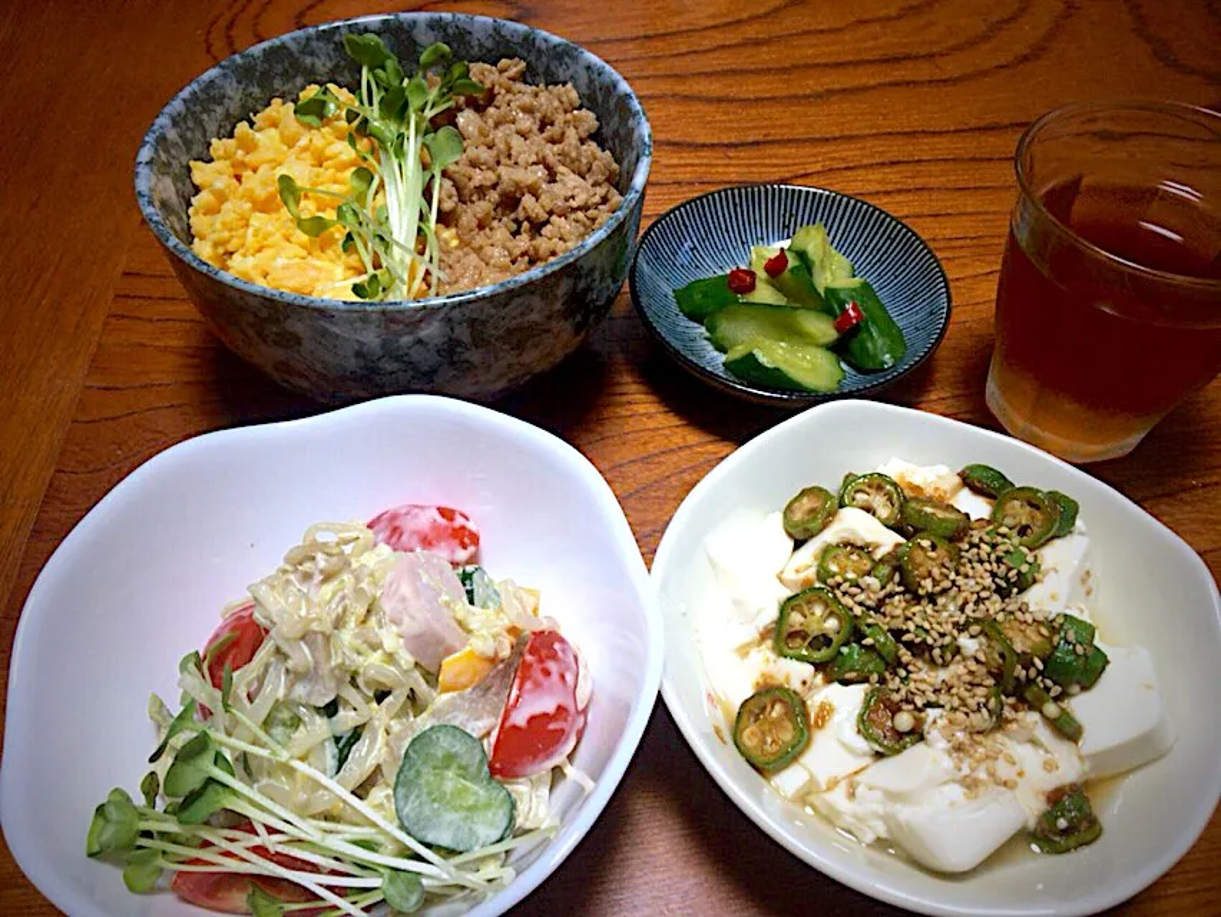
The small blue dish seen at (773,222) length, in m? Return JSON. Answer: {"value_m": 0.108}
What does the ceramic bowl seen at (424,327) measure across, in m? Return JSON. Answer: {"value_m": 0.140}
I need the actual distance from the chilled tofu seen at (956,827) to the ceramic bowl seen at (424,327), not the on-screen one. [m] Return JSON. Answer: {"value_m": 0.187}
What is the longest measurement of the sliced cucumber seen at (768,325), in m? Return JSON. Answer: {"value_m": 0.042}
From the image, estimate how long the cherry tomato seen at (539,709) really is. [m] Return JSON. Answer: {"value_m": 0.035}
